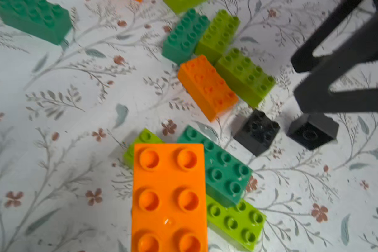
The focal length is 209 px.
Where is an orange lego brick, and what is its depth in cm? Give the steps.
Location: (169, 208)
Edge pixels: (131, 229), (207, 229)
Size in pixels = 207 - 131 = 76 px
True size ≈ 2.9 cm
Depth = focal length × true size / size in pixels = 209 × 2.9 / 76 = 8.0 cm
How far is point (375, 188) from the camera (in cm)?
22.4
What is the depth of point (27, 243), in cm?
15.8
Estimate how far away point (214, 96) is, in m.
0.213
